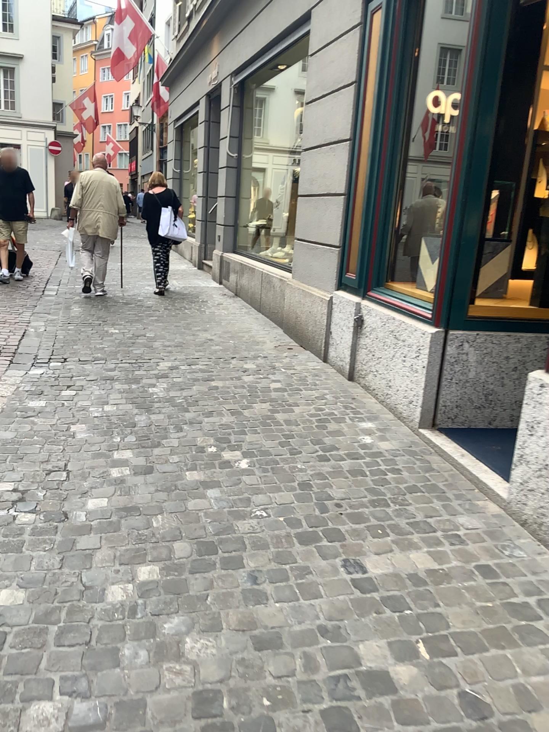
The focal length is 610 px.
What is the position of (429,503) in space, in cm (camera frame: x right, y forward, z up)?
(70, 276, -66)

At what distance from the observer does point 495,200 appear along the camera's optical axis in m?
4.30

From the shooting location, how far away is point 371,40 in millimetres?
4109

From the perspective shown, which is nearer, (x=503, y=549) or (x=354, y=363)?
(x=503, y=549)

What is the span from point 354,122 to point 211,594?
3.40 metres

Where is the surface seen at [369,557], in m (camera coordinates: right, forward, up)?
(0.36, 2.32, -0.76)

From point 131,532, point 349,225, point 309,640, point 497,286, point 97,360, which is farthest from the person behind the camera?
point 97,360

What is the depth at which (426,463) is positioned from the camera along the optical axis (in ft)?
10.4

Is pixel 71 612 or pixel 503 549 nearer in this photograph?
pixel 71 612

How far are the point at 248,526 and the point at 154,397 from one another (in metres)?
1.67

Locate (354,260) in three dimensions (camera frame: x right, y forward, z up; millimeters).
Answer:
(587, 4418, 707)

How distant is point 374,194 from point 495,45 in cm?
131

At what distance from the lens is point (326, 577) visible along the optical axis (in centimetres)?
218

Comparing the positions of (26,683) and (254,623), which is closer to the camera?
(26,683)

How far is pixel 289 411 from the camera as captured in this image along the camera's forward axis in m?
3.85

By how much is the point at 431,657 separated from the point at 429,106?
141 inches

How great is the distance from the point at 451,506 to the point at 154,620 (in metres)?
1.45

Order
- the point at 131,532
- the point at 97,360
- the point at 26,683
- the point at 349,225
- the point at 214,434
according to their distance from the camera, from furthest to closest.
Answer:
the point at 97,360, the point at 349,225, the point at 214,434, the point at 131,532, the point at 26,683

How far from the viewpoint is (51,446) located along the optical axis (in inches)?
124

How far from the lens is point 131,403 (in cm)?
384

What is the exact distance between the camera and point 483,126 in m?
3.17

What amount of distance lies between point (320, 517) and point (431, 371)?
130 centimetres

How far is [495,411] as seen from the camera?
3.59 meters
